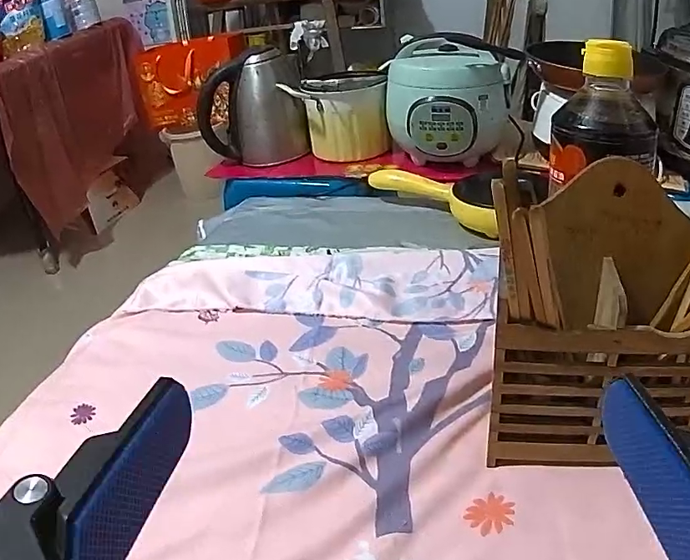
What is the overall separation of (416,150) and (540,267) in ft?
2.19

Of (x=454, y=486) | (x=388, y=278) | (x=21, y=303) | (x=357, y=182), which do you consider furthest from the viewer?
(x=21, y=303)

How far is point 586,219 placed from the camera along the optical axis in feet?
0.96

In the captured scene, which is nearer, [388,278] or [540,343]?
[540,343]

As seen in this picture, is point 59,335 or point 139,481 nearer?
point 139,481

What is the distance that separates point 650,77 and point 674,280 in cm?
56.7

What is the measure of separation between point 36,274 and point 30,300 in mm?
175

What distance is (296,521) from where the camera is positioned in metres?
0.30

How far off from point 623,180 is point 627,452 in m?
0.23

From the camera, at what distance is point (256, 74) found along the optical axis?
89.7cm

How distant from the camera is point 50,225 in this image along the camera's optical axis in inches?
59.44

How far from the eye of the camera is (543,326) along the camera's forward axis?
27.3 cm

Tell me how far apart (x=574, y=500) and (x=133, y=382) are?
14.65 inches

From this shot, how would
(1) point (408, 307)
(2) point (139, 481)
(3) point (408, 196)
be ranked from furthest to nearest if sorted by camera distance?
1. (3) point (408, 196)
2. (1) point (408, 307)
3. (2) point (139, 481)

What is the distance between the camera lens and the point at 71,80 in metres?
1.49

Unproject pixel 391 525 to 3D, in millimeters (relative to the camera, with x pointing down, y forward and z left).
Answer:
(152, 292, -25)

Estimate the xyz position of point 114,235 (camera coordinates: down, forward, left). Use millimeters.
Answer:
(-155, 1843, 892)

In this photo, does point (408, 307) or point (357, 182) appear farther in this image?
point (357, 182)

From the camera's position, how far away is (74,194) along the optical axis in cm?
160.6

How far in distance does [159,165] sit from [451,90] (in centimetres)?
174.4

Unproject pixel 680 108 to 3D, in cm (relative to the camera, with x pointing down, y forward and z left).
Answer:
(-28.5, 70.1, -56.5)

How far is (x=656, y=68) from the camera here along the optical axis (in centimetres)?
70.5

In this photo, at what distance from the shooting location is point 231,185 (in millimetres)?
977
